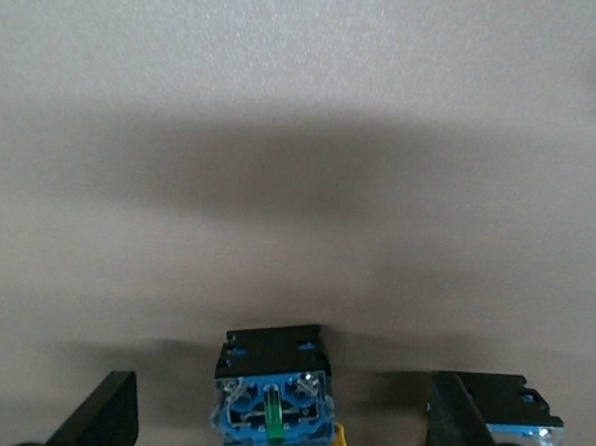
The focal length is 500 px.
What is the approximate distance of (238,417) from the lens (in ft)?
0.50

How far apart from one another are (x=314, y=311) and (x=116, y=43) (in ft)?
0.35

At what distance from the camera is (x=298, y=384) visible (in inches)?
5.96

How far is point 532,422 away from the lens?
6.18 inches

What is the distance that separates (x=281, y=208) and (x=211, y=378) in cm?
6.6

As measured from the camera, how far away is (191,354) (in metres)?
0.17

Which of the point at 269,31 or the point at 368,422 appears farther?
the point at 368,422

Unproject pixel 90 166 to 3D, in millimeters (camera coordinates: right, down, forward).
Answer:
(-64, -18, 156)

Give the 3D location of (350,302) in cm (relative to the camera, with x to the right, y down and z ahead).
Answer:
(1.8, 2.7, 17.2)

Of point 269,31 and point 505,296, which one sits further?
point 505,296

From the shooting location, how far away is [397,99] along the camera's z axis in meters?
0.15

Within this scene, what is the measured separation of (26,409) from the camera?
179 mm

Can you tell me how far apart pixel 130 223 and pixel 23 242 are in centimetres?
3.5

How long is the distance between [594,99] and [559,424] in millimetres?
104

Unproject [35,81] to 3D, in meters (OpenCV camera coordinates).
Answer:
(-0.078, -0.042, 0.148)

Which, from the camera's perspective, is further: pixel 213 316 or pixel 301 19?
pixel 213 316

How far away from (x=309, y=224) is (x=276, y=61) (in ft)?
0.17

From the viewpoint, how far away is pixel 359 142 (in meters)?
0.15

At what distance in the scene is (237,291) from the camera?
16.9cm

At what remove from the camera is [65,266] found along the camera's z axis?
0.541 feet

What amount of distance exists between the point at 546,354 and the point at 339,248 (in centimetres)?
8.7
